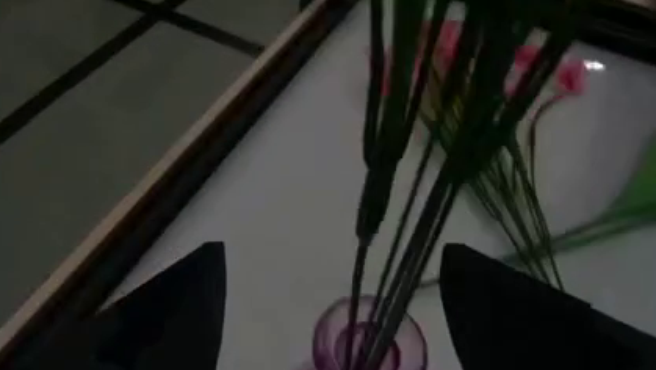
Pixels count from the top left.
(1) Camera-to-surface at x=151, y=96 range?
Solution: around 1.58 m
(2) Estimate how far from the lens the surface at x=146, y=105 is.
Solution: around 1.56 m
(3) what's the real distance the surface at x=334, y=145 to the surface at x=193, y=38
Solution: around 1.55 m
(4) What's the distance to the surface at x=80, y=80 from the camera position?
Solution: around 1.60 m
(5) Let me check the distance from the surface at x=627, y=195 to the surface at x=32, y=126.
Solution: around 1.55 m
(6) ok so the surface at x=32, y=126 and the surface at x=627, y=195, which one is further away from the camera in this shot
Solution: the surface at x=32, y=126
